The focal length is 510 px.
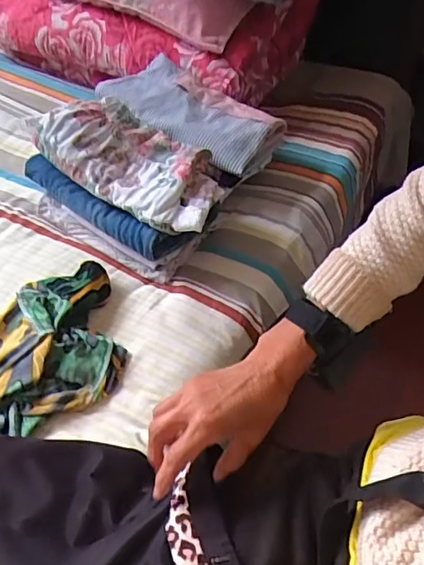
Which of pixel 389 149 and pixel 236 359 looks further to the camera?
pixel 389 149

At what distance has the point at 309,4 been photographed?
39.74 inches

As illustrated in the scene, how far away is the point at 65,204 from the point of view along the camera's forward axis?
0.74 m

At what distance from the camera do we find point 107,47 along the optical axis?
0.87 m

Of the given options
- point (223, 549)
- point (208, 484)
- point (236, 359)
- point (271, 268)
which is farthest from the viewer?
point (271, 268)

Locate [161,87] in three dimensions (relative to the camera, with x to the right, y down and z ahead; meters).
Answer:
(-0.082, -0.318, 0.823)

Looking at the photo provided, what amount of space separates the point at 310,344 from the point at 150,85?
566mm

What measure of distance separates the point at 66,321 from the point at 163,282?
147 millimetres

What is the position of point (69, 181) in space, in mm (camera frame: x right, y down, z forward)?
(-200, -141, 711)

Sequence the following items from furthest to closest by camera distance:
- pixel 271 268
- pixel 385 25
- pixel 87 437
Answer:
pixel 385 25 > pixel 271 268 > pixel 87 437

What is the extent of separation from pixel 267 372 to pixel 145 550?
0.587 ft

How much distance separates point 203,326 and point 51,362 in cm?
18.9

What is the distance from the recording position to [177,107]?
2.644 ft

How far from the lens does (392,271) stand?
0.43 metres

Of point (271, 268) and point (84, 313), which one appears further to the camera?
point (271, 268)

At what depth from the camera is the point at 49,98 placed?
934 mm

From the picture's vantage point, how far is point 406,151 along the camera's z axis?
3.769 feet

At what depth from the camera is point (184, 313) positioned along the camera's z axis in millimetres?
657

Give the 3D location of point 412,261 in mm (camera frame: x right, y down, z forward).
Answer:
(171, -18, 434)

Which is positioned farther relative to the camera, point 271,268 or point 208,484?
point 271,268

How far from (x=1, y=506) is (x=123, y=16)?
78.5 cm

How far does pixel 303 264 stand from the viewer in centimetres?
77.7

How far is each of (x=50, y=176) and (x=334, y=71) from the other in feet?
2.18
